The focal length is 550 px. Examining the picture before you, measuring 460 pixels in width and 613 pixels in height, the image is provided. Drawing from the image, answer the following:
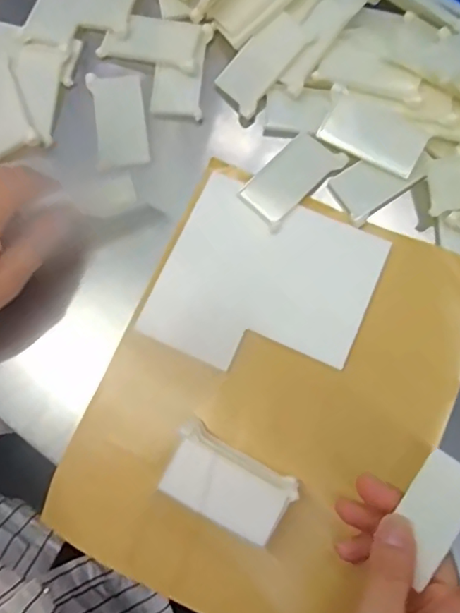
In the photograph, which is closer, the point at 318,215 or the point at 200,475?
the point at 200,475

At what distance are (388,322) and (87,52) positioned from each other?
0.295m

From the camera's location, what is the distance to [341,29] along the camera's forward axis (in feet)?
1.279

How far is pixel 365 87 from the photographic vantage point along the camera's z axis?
0.386m

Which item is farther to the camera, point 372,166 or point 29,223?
point 372,166

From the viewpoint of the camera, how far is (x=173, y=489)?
31.2 cm

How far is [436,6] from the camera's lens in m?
0.384

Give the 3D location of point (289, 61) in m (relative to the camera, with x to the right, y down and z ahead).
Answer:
(0.043, -0.175, 0.391)

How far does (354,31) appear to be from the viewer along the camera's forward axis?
39.6 centimetres

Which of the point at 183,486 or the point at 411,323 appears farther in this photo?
the point at 411,323

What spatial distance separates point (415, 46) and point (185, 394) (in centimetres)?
29.0

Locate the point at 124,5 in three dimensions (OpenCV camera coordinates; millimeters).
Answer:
(-80, -227, 410)

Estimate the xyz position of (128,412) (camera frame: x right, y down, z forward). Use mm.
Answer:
(-64, 67, 351)

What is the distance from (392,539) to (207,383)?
0.138 metres

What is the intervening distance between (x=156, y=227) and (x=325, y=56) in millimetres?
171

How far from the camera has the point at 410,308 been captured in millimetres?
366

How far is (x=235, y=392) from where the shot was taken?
0.350m

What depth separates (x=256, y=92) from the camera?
39.5 centimetres

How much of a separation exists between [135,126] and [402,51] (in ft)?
0.647

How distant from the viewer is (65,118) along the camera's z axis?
0.396m

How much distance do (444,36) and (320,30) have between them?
86 mm
